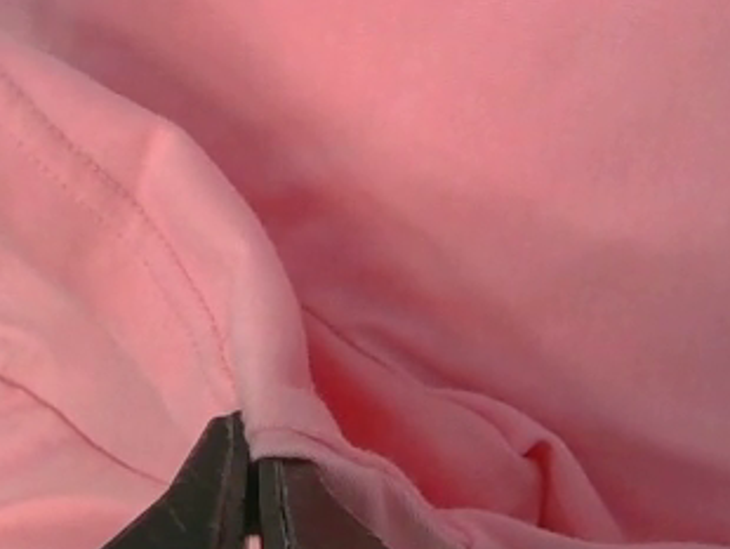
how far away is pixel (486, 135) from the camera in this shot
6.9 in

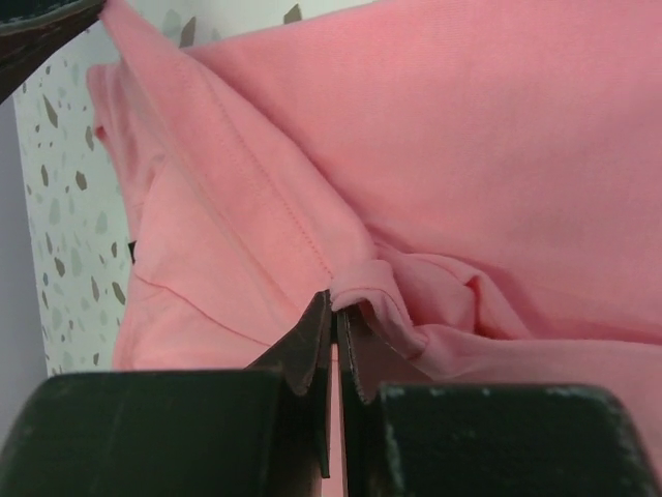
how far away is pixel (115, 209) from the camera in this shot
11.1 in

